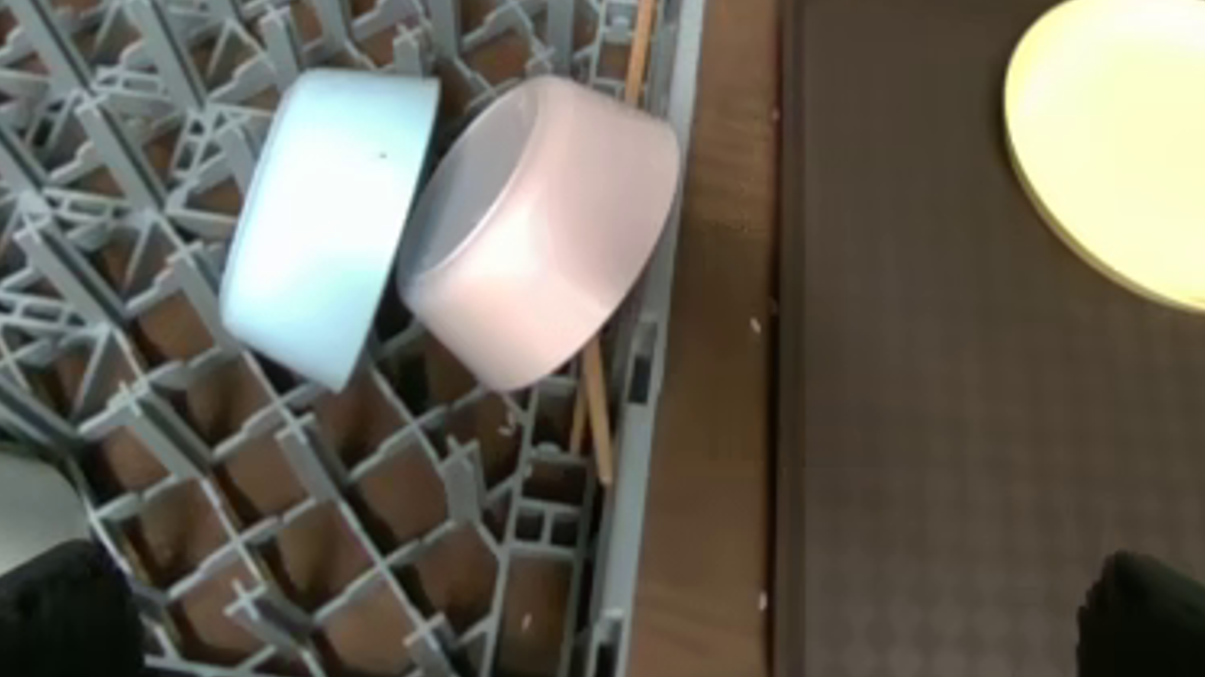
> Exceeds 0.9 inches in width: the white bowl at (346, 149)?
Yes
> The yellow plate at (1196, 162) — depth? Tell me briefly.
The depth is 20.2 inches.
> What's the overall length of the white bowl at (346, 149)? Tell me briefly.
close to 3.9 inches
